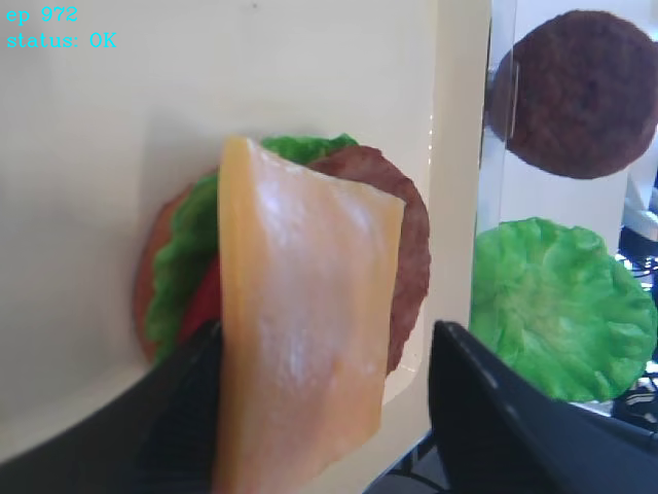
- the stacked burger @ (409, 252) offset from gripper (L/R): right by 2.9 cm
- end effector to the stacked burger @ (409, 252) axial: 6.8 cm
